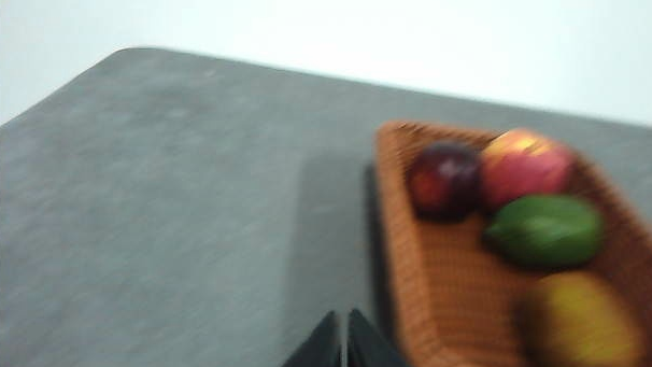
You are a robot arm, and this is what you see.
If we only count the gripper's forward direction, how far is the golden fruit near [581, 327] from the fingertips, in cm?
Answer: Still 12.1 cm.
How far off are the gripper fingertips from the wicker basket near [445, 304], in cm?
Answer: Close to 21.7 cm.
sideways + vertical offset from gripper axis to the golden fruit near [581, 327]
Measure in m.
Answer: In the gripper's frame, pointing the fingers straight at the golden fruit near [581, 327] calls for a shift of 0.127 m to the right and 0.083 m down.
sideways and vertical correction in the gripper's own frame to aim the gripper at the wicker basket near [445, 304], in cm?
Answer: It's 6.6 cm to the right and 10.4 cm down.
